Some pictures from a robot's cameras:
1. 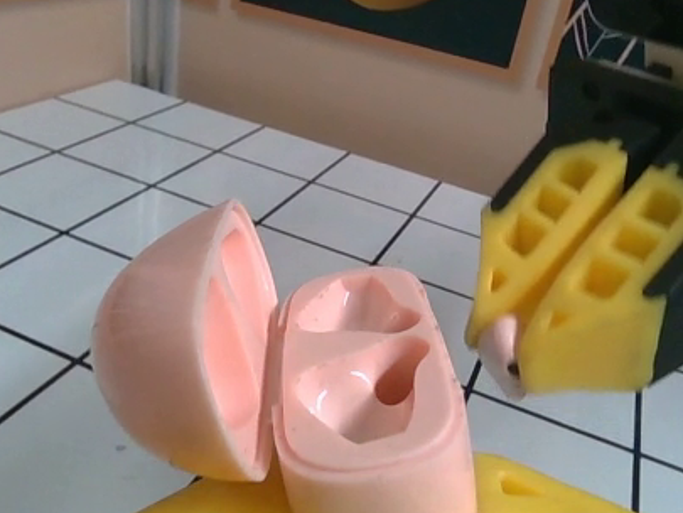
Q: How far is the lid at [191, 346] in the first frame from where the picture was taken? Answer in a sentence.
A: Measured from the camera, the lid at [191, 346] in the first frame is 2.5 in away.
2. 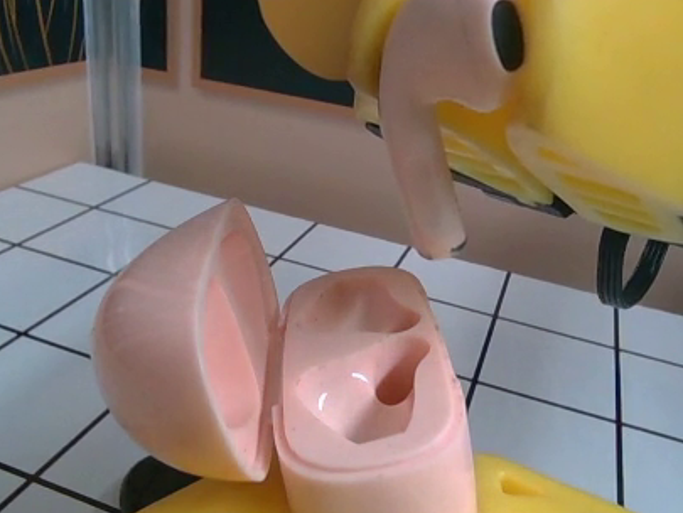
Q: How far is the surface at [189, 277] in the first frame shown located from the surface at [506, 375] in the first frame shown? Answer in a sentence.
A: The 3D distance between the surface at [189, 277] in the first frame shown and the surface at [506, 375] in the first frame shown comes to 4.7 in.
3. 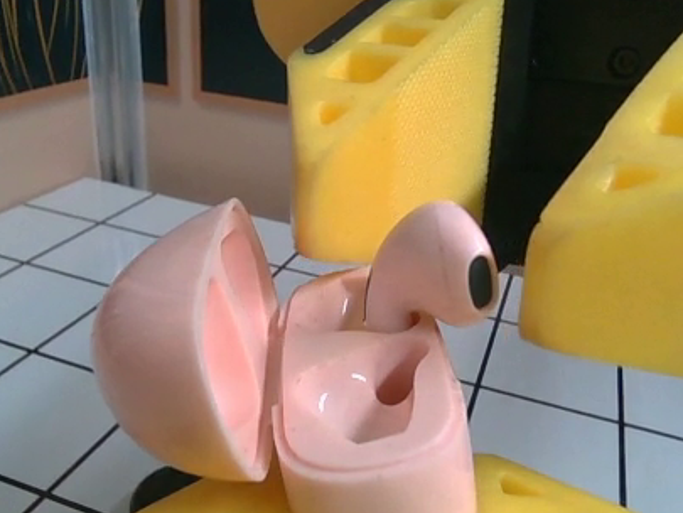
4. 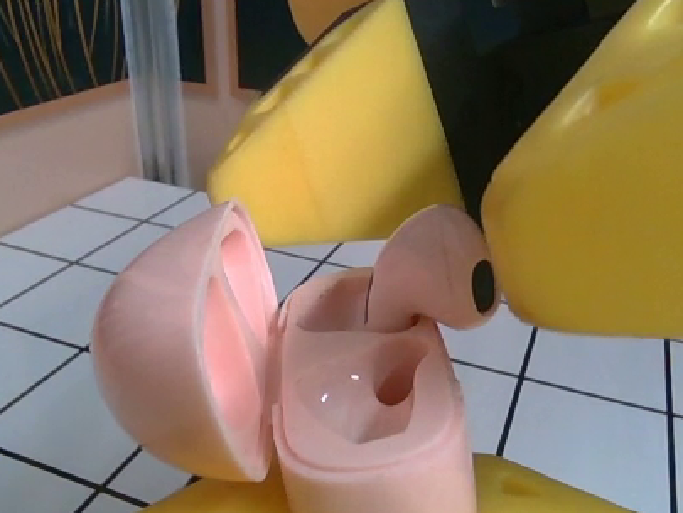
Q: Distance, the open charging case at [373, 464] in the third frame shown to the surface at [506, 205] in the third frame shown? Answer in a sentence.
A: The distance from the open charging case at [373, 464] in the third frame shown to the surface at [506, 205] in the third frame shown is 3.9 in.
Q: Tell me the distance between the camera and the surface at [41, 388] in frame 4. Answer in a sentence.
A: Seen from the camera, the surface at [41, 388] in frame 4 lies at a depth of 17.7 in.
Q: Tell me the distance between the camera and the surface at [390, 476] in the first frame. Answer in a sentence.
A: The surface at [390, 476] in the first frame appears at a camera distance of 2.4 in.
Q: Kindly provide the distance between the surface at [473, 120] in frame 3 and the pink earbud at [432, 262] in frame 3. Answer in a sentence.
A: Measured point to point, the surface at [473, 120] in frame 3 and the pink earbud at [432, 262] in frame 3 are 2.1 in apart.
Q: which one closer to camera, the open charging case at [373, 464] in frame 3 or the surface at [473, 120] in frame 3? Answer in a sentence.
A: Comparing the open charging case at [373, 464] in frame 3 with the surface at [473, 120] in frame 3, the nearer to the camera is the open charging case at [373, 464] in frame 3.
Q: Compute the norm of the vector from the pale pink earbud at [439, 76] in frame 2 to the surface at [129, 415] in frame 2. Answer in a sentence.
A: The distance separating the pale pink earbud at [439, 76] in frame 2 and the surface at [129, 415] in frame 2 is roughly 1.8 in.
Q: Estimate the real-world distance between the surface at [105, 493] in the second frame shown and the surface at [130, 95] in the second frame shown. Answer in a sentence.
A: The straight-line distance between the surface at [105, 493] in the second frame shown and the surface at [130, 95] in the second frame shown is 21.2 in.
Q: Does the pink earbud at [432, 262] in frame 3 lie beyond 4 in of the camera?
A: nope
